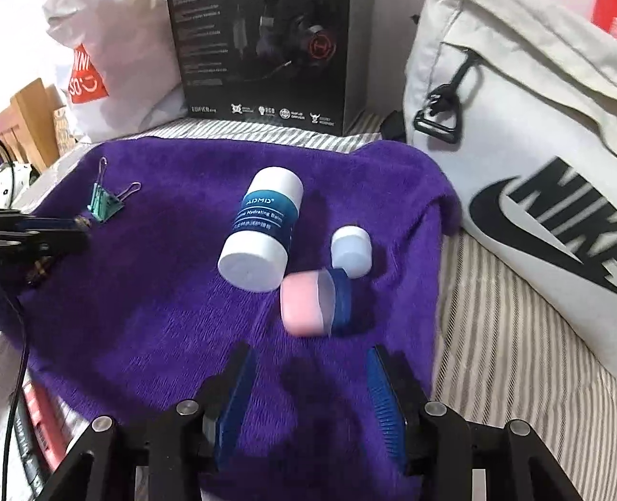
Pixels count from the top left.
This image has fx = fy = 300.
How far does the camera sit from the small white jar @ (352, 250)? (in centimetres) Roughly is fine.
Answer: 16 centimetres.
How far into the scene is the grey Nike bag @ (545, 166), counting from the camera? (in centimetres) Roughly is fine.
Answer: 12 centimetres.
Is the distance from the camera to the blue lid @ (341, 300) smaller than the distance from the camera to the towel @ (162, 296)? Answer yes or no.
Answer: Yes.
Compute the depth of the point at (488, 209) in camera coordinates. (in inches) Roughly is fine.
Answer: 6 inches.
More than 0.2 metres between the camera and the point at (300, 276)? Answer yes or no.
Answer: No.
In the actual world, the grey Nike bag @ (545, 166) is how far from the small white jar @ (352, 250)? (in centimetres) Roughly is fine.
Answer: 13 centimetres.
